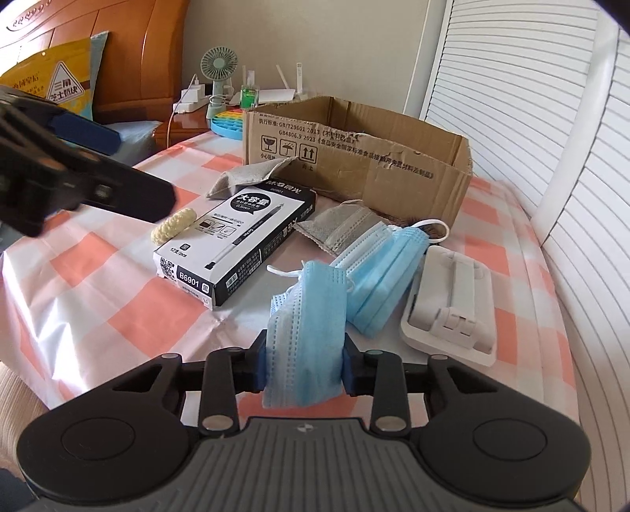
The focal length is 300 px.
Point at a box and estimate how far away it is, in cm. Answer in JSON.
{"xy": [410, 169], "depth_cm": 25.6}
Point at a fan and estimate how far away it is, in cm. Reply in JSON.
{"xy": [219, 61], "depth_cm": 62.0}
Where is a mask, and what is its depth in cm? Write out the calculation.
Pixel: (307, 320)
Endpoints: (267, 333), (344, 336)
Span in the image = √((344 - 267)² + (336 - 333)²) = 77 px
True span ≈ 3.2 cm
Distance from the camera = focal length · true span / span in the image = 300 · 3.2 / 77 = 12.5 cm
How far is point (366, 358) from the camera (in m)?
0.102
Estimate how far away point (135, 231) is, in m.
0.245
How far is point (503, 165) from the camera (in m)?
0.496
